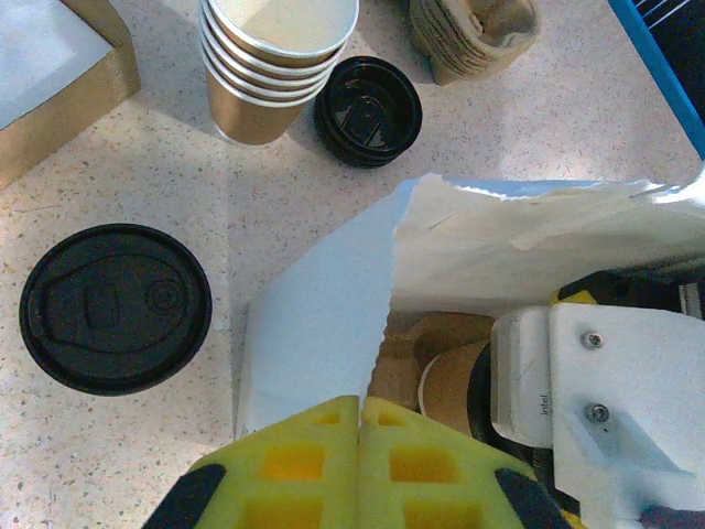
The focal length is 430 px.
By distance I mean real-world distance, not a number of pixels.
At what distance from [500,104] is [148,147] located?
0.360 meters

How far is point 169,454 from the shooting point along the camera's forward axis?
29.1 centimetres

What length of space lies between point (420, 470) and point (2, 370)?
12.13 inches

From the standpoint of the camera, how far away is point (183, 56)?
0.354 meters

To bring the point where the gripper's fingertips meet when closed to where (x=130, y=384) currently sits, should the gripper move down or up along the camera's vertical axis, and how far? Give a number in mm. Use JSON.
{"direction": "down", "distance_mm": 25}

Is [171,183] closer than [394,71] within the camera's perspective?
Yes

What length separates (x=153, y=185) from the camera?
32.5 cm

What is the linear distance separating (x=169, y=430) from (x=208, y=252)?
0.424 ft

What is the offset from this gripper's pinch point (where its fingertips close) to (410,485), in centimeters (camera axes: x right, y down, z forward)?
(0.7, -0.3, -3.4)

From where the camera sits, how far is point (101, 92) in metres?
0.296

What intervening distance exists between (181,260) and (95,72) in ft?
0.502

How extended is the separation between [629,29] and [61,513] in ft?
2.635

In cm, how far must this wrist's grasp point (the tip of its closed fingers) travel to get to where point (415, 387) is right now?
23.3

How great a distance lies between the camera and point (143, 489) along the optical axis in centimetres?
28.2

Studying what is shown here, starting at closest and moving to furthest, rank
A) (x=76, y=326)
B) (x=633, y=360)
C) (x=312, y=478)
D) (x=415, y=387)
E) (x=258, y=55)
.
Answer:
1. (x=312, y=478)
2. (x=633, y=360)
3. (x=76, y=326)
4. (x=258, y=55)
5. (x=415, y=387)

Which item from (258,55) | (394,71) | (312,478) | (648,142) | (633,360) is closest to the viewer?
(312,478)

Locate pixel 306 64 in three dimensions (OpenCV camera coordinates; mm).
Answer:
(-26, -112, 241)

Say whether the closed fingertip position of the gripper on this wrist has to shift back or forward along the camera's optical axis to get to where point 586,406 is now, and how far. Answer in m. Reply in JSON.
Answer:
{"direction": "forward", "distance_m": 0.023}

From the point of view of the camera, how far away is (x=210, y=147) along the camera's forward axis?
1.138 feet

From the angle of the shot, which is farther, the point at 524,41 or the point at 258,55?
the point at 524,41

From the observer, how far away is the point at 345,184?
382mm

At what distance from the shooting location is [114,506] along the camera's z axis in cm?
27.5

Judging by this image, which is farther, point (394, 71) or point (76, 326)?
point (394, 71)

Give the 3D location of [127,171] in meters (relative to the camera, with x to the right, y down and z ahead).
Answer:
(-0.170, -0.070, 0.321)

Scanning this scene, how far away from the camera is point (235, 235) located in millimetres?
339

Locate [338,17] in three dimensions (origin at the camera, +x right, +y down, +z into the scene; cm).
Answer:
(-0.8, -14.3, 24.6)

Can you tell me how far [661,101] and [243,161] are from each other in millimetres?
567
